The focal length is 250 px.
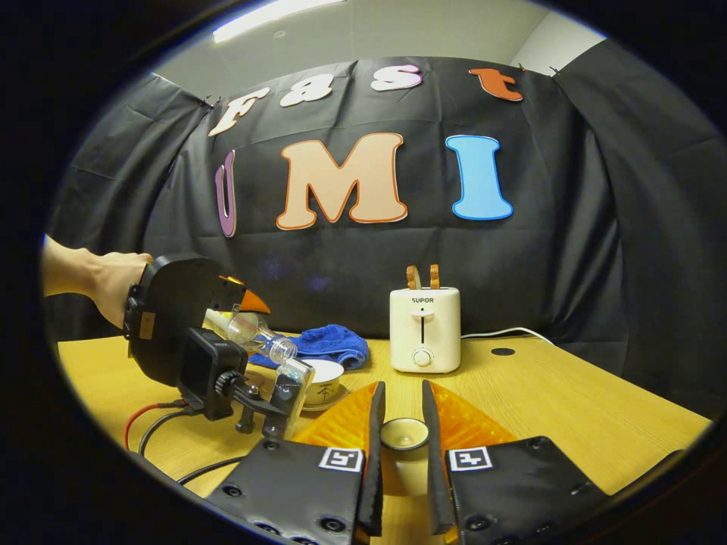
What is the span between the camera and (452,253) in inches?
23.44

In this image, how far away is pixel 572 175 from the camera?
460mm

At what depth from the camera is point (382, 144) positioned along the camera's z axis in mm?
622

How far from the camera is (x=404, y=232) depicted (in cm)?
62.4

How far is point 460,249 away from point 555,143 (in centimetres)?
54.4

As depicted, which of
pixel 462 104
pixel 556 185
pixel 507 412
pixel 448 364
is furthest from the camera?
pixel 462 104

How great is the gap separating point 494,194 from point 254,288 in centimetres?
80.9

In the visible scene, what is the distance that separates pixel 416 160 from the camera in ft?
1.982

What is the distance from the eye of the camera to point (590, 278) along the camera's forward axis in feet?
1.461

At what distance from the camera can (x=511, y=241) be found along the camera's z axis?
1.769 feet

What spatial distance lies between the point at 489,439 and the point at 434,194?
2.097 ft

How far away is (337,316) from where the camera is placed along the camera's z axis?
2.317 ft

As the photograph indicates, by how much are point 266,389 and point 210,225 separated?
0.740 m

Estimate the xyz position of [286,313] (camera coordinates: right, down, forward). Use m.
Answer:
(-0.253, 0.148, 0.744)

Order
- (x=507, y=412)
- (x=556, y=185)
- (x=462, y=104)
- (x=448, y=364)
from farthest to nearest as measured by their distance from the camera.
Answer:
(x=462, y=104), (x=556, y=185), (x=448, y=364), (x=507, y=412)

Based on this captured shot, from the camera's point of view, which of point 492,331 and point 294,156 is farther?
point 294,156

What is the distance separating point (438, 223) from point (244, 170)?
0.704 metres

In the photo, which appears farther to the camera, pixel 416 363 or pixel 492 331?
pixel 492 331

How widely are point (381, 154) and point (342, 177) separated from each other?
0.442 feet

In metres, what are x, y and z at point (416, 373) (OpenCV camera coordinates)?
(0.094, 0.216, 0.407)

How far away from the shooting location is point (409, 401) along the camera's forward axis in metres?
0.299

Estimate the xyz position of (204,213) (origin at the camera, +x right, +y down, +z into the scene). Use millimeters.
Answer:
(-646, -262, 785)

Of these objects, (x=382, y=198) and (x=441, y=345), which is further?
(x=382, y=198)
